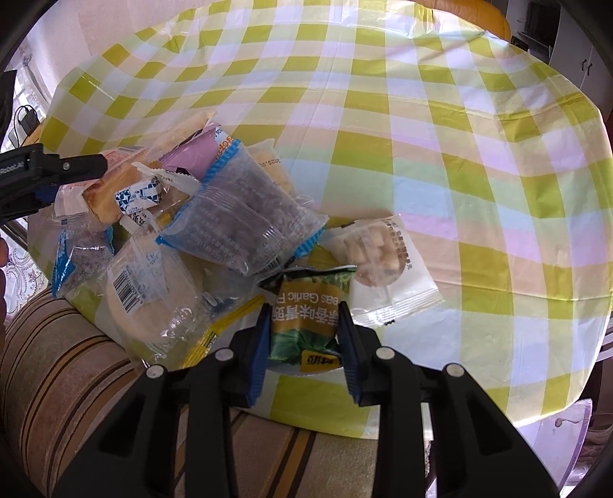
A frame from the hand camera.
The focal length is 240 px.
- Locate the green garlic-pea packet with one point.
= 307,318
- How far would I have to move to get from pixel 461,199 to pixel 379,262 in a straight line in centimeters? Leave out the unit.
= 11.9
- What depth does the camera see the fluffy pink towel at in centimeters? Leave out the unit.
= No fluffy pink towel in view
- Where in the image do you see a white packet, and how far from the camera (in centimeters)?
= 383,268, 13.1 cm
